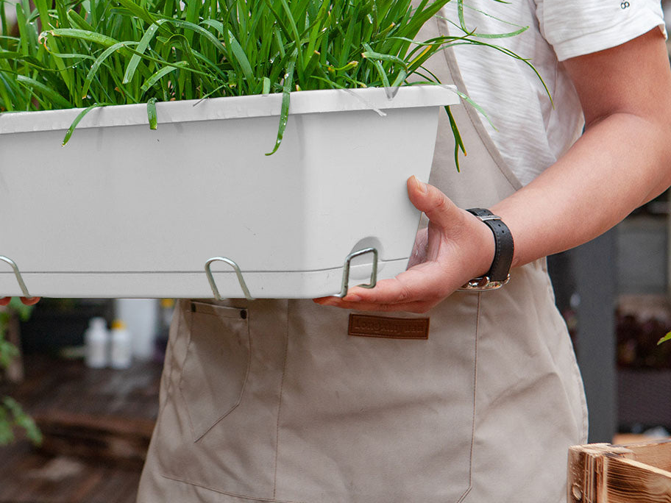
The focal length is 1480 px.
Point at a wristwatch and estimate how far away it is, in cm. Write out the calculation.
Pixel: (500, 254)
Edge pixels: (491, 290), (496, 216)
Span in the image = sqrt((496 - 491)**2 + (290 - 216)**2) = 74 px
Physical span ~ 6.2 cm
Distance = focal length * physical span / span in the image = 1480 * 6.2 / 74 = 124.0 cm
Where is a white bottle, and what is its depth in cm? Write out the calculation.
Pixel: (96, 343)
Edge pixels: (96, 318), (96, 367)
Span in the image = 367 - 318 = 49 px
Physical span ~ 14.7 cm
Distance = focal length * physical span / span in the image = 1480 * 14.7 / 49 = 444.0 cm
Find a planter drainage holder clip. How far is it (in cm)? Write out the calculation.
Pixel: (349, 270)
Edge pixels: (340, 297), (375, 248)
Span in the image = sqrt((375 - 340)**2 + (297 - 248)**2) = 60 px
Physical span ~ 4.7 cm
Distance = focal length * physical span / span in the image = 1480 * 4.7 / 60 = 115.9 cm
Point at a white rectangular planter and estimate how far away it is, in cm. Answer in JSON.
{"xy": [183, 193], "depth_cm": 113.3}
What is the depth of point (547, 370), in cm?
139.6
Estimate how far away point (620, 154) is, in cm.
130.8
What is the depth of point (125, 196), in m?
1.15
